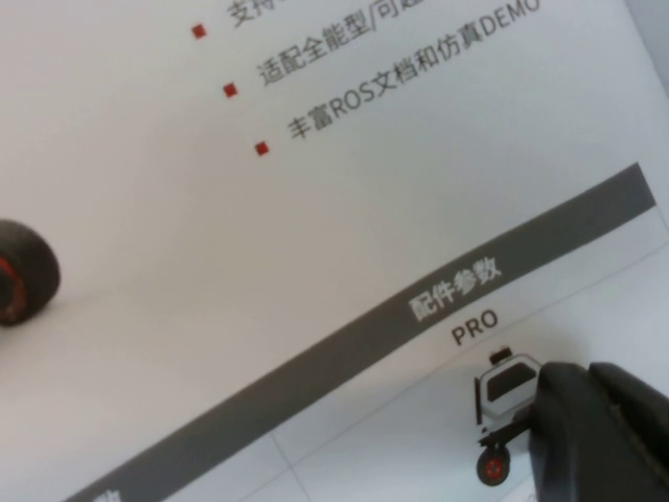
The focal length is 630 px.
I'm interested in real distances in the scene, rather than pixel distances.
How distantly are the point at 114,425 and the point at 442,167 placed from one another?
82mm

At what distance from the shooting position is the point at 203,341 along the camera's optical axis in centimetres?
12.3

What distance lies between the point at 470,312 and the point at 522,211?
0.024 m

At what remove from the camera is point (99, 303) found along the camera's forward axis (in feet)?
0.392

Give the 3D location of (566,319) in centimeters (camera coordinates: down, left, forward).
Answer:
(1.3, -5.1, 13.7)

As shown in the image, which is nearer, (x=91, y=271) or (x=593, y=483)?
(x=593, y=483)

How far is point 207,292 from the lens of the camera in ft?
0.403

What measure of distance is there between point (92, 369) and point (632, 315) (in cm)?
11.2

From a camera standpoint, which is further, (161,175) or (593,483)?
(161,175)

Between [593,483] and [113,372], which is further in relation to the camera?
[113,372]

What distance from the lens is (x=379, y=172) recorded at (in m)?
0.127

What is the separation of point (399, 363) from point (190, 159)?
0.191ft

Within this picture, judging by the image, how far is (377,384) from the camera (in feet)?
0.425

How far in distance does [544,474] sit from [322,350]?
0.151 feet

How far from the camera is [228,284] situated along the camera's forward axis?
0.404 feet

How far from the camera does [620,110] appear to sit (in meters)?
0.136

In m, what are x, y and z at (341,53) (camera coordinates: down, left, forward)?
(-0.040, -0.002, 0.124)

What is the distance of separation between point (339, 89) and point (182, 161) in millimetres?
34

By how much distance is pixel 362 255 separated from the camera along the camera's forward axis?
0.127 meters

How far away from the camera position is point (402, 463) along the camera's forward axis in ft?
0.430

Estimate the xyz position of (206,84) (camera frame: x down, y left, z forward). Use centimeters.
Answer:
(-3.3, 2.3, 11.7)
